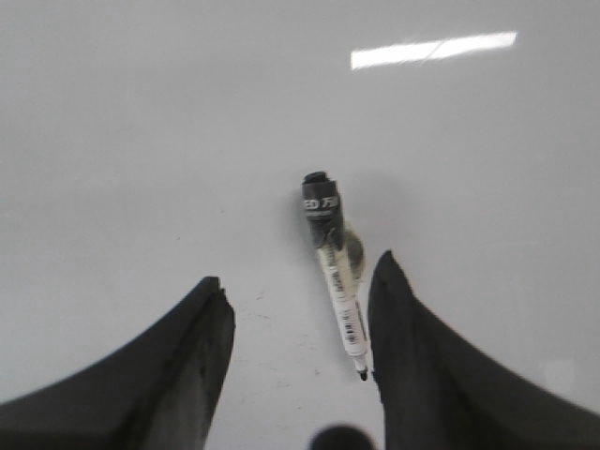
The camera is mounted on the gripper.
Q: how much farther is point (564, 251) compared to point (198, 390)
(in mm)
A: around 187 mm
Q: Compute the depth of point (433, 156) in camera coordinates. (in mm)
A: around 266 mm
Q: So which is further, point (574, 138) or point (511, 346)?
A: point (511, 346)
Q: Where along the depth axis is point (384, 144), counting from the camera? (in mm)
A: around 265 mm
